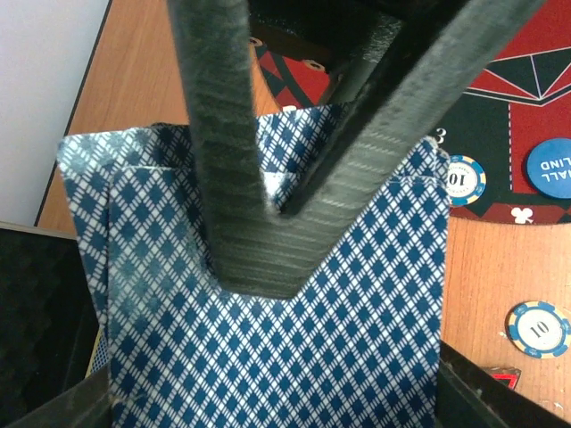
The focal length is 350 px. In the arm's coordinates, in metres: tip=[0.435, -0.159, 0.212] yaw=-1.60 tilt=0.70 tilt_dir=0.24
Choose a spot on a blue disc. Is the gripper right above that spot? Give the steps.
Blue disc: pixel (550, 158)
Where the gripper would land: (287, 342)
Error right in the picture ≈ 0.167 m
Error up in the picture ≈ 0.117 m
Picture right, in the arm's axes = (cos(yaw), sin(yaw)) = (cos(-1.60), sin(-1.60)) = (-0.029, -1.000)
Picture up, in the arm's axes = (-sin(yaw), cos(yaw)) = (1.000, -0.029)
Move = error right * picture right + error up * picture up = 0.167 * (-0.029, -1.000) + 0.117 * (1.000, -0.029) = (0.112, -0.170) m
New position = tip + move = (0.435, -0.159) + (0.112, -0.170) = (0.547, -0.329) m
Length of the move = sqrt(0.112^2 + (-0.170)^2) = 0.204 m
Lined up (within 0.02 m)? 0.204 >= 0.02, so no
